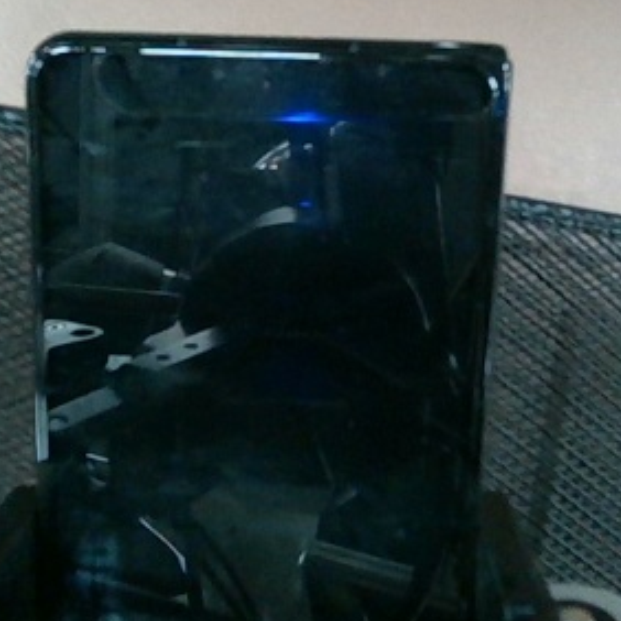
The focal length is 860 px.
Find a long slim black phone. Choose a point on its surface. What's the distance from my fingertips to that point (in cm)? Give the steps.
Where the fingertips would meet: at (266, 525), depth ≈ 16.4 cm
Long slim black phone: at (265, 212), depth ≈ 13.6 cm
Forward = object depth - fingertip depth = 13.6 - 16.4 = -2.8 cm
Right of the fingertips ≈ 0.2 cm
Down from the fingertips ≈ -6.0 cm
Straight-line distance = √(forward² + right² + down²) = √((-2.8)² + 0.2² + (-6.0)²) = 6.6 cm
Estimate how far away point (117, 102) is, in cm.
13.1
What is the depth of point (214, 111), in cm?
13.1
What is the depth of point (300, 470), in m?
0.145
